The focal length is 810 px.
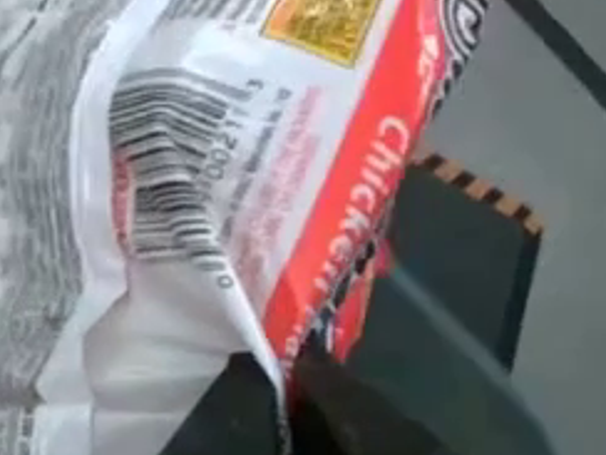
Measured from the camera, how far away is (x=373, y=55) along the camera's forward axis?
0.117 meters

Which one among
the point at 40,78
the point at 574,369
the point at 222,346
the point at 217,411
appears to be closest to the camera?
the point at 217,411

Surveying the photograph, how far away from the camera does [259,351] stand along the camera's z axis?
9.9 centimetres

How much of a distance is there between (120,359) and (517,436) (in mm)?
133

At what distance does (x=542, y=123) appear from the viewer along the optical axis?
63.01 inches

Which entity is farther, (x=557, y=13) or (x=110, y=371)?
(x=557, y=13)

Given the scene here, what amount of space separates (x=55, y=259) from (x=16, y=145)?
0.072ft

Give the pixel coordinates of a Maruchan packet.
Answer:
(63,247)

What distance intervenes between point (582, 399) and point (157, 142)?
1464mm

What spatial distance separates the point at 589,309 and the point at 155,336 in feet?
4.967

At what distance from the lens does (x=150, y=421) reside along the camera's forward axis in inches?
4.19

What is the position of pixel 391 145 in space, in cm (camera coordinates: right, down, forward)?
(1.1, -1.1, 11.4)

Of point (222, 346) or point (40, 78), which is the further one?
point (40, 78)

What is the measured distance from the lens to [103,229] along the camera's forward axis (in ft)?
0.382

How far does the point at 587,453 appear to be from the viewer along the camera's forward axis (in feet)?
4.687

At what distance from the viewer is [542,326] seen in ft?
4.796

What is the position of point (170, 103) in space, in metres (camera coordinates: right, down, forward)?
(-0.020, -0.018, 0.117)

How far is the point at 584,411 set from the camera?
1452 millimetres
